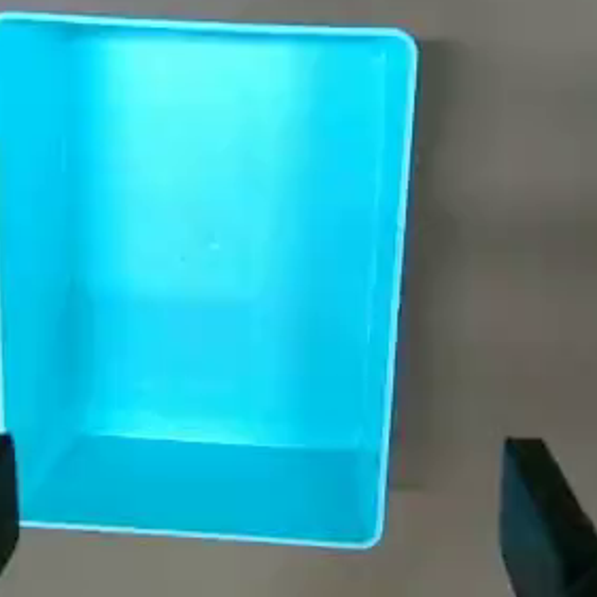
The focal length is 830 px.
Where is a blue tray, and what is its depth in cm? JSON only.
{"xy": [194, 281], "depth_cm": 58.9}
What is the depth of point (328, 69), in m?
0.555
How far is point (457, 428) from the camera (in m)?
0.603
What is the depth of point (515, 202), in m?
0.568
